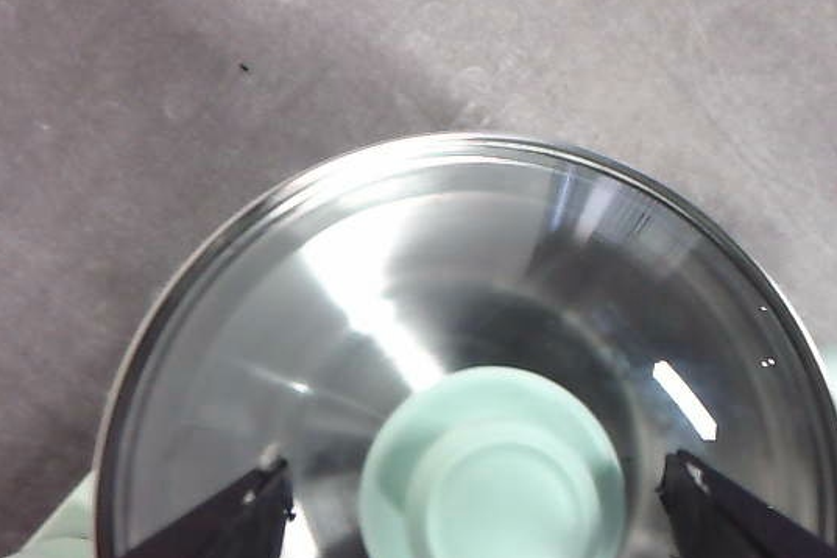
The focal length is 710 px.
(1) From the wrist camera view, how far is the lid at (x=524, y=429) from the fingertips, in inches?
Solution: Around 0.6 in, I'd say.
